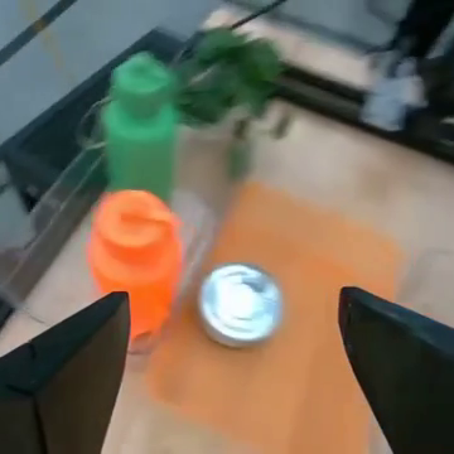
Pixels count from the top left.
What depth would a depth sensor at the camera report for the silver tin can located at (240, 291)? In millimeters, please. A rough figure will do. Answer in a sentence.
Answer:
Seen from the camera, the silver tin can located at (240, 291) lies at a depth of 422 mm.
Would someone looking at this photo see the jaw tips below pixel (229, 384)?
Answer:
No.
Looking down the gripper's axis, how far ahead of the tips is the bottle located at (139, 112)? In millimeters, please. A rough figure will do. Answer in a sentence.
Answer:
The bottle located at (139, 112) lies ahead of the gripper tips, along the gripper axis, by 293 mm.
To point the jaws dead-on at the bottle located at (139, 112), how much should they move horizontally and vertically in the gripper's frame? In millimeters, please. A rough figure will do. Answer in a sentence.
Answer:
The in-plane displacement between the gripper axis and the bottle located at (139, 112) amounts to 63 mm left and 30 mm up.
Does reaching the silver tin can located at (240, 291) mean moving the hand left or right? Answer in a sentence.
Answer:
Compared with the jaws, the silver tin can located at (240, 291) is off to the right.
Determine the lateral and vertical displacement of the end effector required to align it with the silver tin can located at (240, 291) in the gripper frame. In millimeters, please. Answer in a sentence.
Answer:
In the gripper frame, pointing the fingers straight at the silver tin can located at (240, 291) calls for a shift of 35 mm right and 147 mm down.
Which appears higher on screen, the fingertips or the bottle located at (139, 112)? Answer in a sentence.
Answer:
The bottle located at (139, 112) is higher in the camera image.
